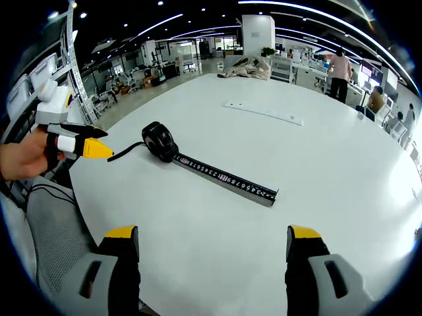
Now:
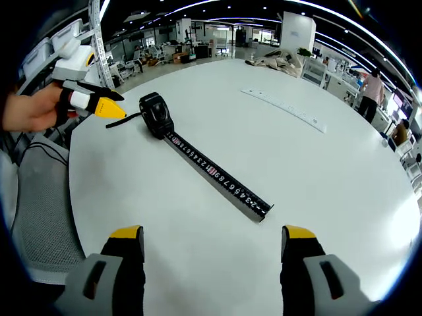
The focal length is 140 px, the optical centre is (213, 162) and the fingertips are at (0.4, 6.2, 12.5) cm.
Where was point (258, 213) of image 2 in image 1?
[269, 199]
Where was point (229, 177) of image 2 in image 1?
[239, 179]
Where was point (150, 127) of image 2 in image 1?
[157, 153]
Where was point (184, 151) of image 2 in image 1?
[195, 168]
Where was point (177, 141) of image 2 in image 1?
[186, 160]
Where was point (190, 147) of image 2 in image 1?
[199, 163]
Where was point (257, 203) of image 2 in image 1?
[266, 192]
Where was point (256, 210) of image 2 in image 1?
[267, 198]
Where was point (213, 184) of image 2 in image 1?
[228, 187]
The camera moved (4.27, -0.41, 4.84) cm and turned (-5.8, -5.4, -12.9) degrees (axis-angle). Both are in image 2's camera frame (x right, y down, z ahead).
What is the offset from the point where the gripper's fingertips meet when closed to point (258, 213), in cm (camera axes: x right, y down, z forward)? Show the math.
Same point in image 1: (269, 199)
Lens distortion: small
Without the rotation = (269, 199) rotated by (5.8, 5.4, 12.9) degrees = (275, 199)
Shift in x = 275 - 258 = 17 px
Pixels from centre = 275 - 213 = 62 px
Depth = (focal length × move right - pixels from centre × move ahead) / shift = (140 × 4.27 - 62 × 4.84) / 17 = (597.8 - 300.08) / 17 = 297.72 / 17 = 17.5 cm
Right of the camera ≈ 6.2 cm
Down from the camera ≈ 6.9 cm
From the fingertips = (right, down, depth) - fingertips = (6.2, 6.9, 17.5) - (0.4, 6.2, 12.5) = (5.8, 0.7, 5.0) cm
Between the fingers? no
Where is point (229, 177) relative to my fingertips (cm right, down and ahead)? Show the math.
Same point in image 1: (239, 179)
Lens distortion: small
Without the rotation = (239, 179) rotated by (5.8, 5.4, 12.9) degrees = (250, 172)
Shift in x = 250 - 229 = 21 px
Pixels from centre = 250 - 213 = 37 px
Depth = (focal length × move right - pixels from centre × move ahead) / shift = (140 × 4.27 - 37 × 4.84) / 21 = (597.8 - 179.08) / 21 = 418.72 / 21 = 19.9 cm
Right of the camera = (x - centre x) × depth / focal length = (229 - 213) × 19.9 / 140 = 2.3 cm
Down from the camera = (y - centre y) × depth / focal length = (177 - 162) × 19.9 / 140 = 2.1 cm
From the fingertips = (right, down, depth) - fingertips = (2.3, 2.1, 19.9) - (0.4, 6.2, 12.5) = (1.9, -4.1, 7.4) cm
Between the fingers? no
